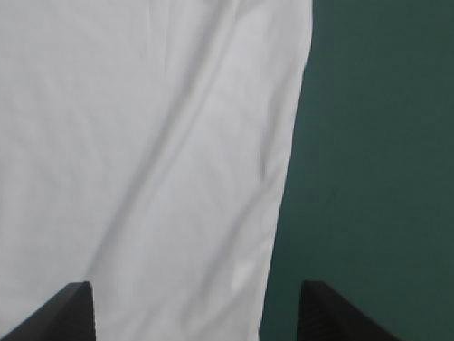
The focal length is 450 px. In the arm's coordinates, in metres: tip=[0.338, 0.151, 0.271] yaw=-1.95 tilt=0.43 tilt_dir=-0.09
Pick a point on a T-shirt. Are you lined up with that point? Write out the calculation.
T-shirt: pixel (99, 142)
Where the gripper would land: (224, 256)
Offset right in the image ≈ -0.091 m
Offset up in the image ≈ 0.079 m
Image right, in the arm's axes = (cos(yaw), sin(yaw)) = (cos(-1.95), sin(-1.95)) = (-0.370, -0.929)
Image up, in the arm's axes = (-sin(yaw), cos(yaw)) = (0.929, -0.370)
Move = offset right × image right + offset up × image up = -0.091 × (-0.370, -0.929) + 0.079 × (0.929, -0.370) = (0.107, 0.055) m
Goal = tip + move = (0.338, 0.151) + (0.107, 0.055) = (0.445, 0.206) m
Distance to move = √(0.107² + 0.055²) = 0.120 m
Lined up (within 0.02 m)? 0.120 ≥ 0.02, so no
